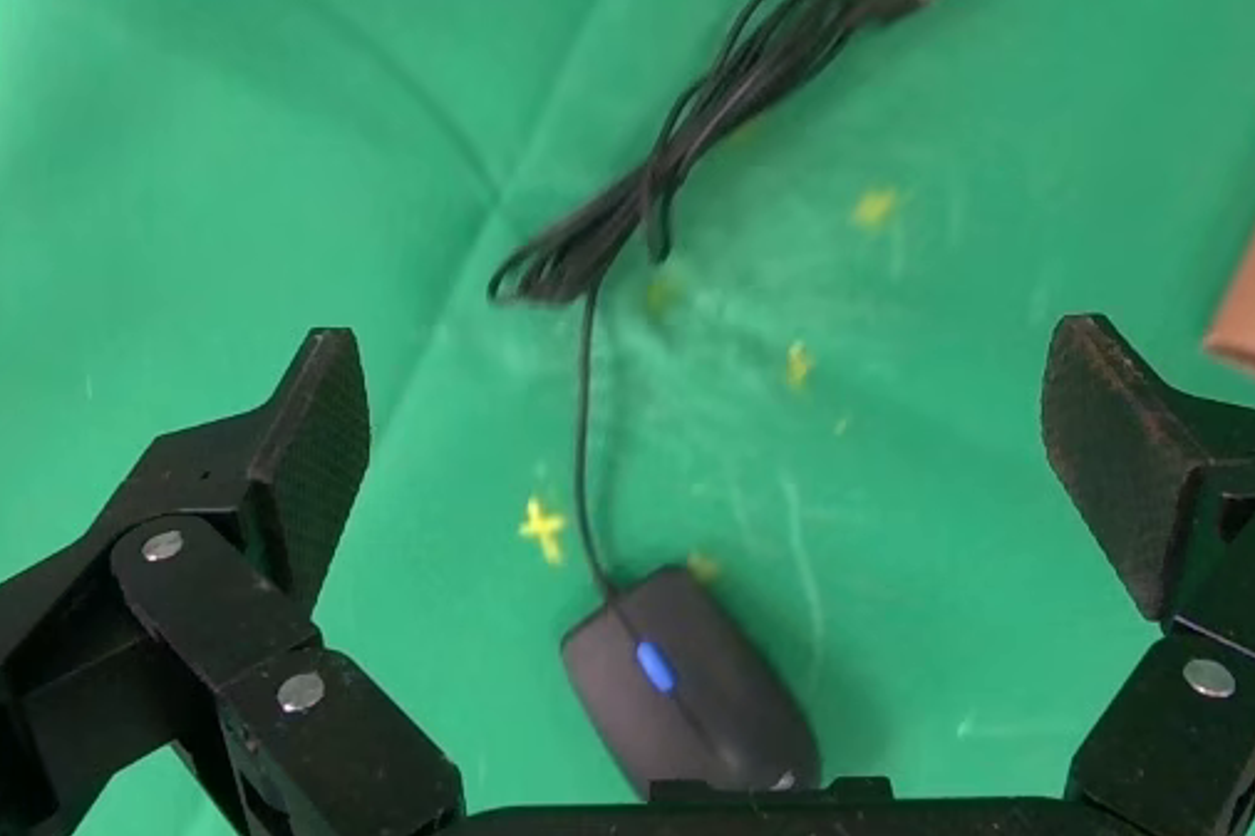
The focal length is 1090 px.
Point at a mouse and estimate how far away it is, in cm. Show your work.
Position in the image: (690, 705)
Endpoints: (615, 756), (766, 655)
Size in the image = √((766 − 615)² + (756 − 655)²) = 182 px
Physical size ≈ 5.7 cm
Depth = focal length × physical size / size in the image = 1090 × 5.7 / 182 = 34.1 cm
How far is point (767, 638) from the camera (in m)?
0.364
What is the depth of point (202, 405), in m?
0.313
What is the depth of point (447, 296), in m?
0.322
